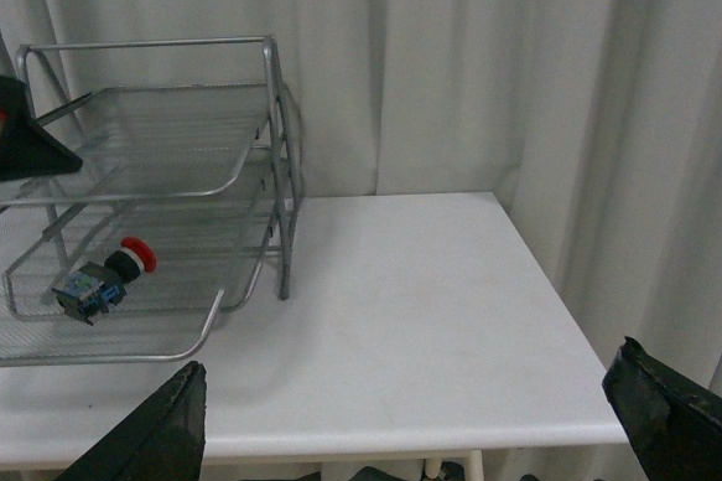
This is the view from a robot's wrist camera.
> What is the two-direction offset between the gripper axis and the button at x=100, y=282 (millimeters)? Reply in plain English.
Shift 208 mm to the left and 149 mm down.
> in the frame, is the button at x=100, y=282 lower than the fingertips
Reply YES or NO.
NO.
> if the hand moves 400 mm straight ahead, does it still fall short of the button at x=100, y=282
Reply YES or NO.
NO
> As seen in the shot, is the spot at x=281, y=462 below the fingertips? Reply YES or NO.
YES.
